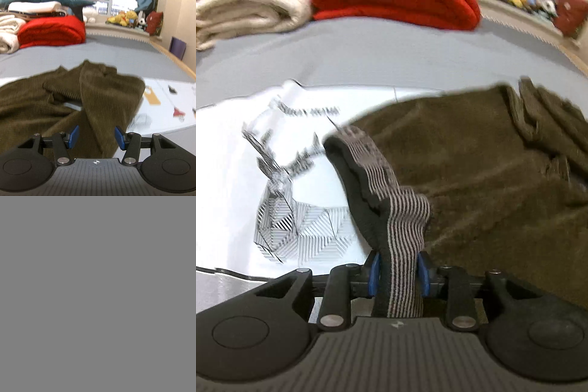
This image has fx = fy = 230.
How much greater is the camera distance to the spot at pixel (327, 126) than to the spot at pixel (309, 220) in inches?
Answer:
3.1 inches.
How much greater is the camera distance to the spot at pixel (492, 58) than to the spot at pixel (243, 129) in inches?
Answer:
9.7 inches.
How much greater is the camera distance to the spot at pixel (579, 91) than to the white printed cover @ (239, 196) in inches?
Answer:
14.0 inches.
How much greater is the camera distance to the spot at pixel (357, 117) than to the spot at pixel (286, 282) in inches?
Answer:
9.0 inches.
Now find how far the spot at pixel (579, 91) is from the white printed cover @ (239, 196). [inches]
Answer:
42.9 inches.
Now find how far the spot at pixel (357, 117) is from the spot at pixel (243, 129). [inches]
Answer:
7.6 inches.
